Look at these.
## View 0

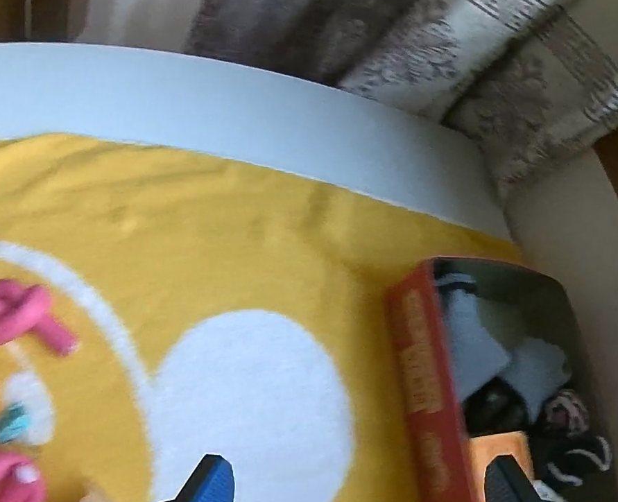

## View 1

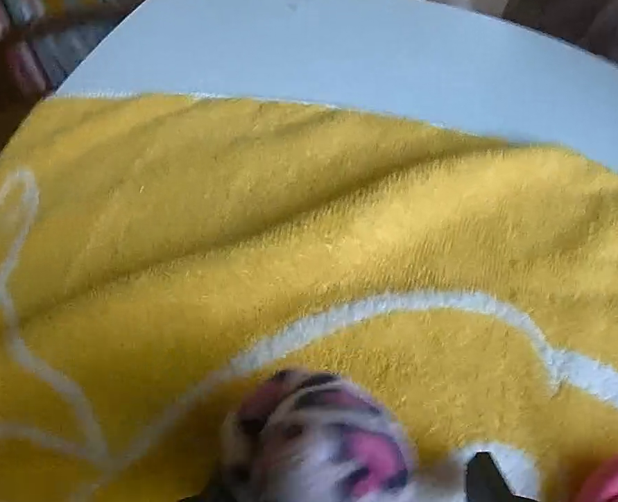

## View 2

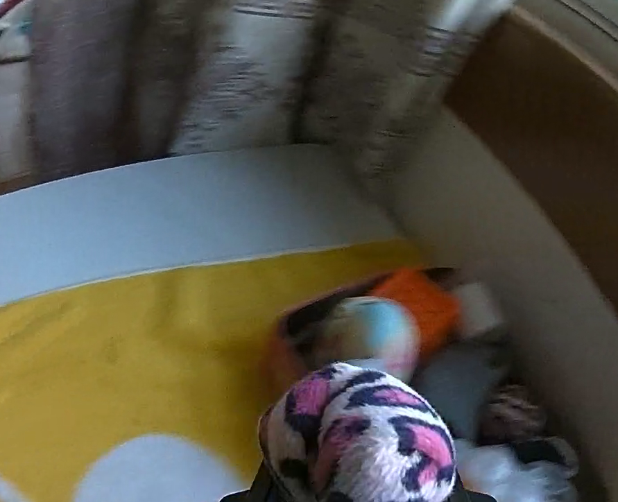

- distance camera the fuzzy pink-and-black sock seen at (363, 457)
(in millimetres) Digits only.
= 73
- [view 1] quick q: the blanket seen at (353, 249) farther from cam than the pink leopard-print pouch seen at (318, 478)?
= Yes
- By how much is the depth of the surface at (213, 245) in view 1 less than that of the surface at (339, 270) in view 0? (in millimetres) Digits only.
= 190
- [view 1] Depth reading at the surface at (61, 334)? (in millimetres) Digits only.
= 130
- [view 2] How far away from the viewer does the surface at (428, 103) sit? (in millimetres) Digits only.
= 367
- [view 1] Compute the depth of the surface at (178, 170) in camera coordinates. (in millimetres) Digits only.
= 175
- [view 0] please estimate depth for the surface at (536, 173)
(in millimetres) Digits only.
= 435
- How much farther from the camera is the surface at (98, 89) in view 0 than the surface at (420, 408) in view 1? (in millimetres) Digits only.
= 250
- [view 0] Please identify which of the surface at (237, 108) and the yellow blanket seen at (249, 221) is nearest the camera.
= yellow blanket seen at (249, 221)
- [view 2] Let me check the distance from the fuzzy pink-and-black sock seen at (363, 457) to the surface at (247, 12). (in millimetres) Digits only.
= 367
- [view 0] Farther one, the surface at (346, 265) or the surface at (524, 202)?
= surface at (524, 202)
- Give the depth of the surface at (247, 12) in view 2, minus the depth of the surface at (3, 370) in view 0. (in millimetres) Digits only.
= 120
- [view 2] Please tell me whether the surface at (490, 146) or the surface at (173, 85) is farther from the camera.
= surface at (173, 85)
